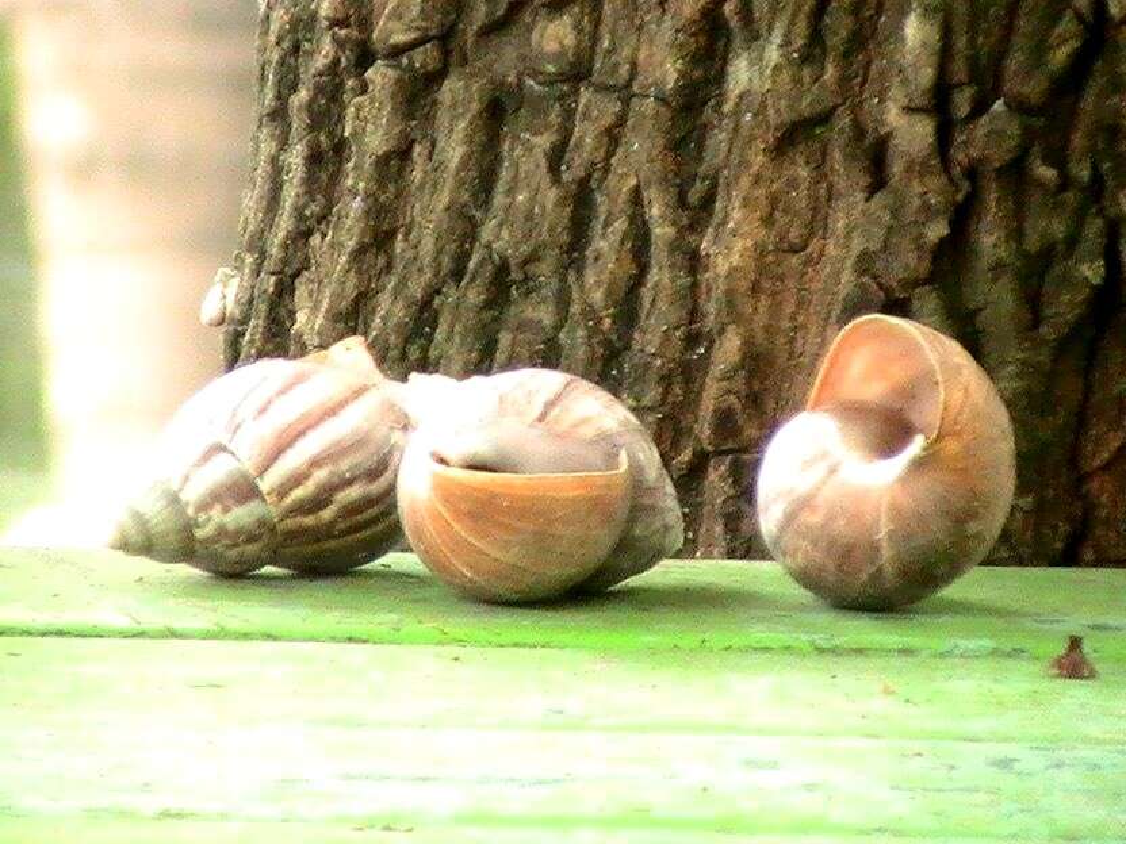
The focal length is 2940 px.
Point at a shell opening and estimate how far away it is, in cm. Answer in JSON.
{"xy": [520, 451], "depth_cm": 50.5}
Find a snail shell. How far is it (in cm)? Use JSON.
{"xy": [278, 471], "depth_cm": 53.0}
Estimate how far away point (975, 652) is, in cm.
49.6
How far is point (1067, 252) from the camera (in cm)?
62.2
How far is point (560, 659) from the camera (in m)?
0.486
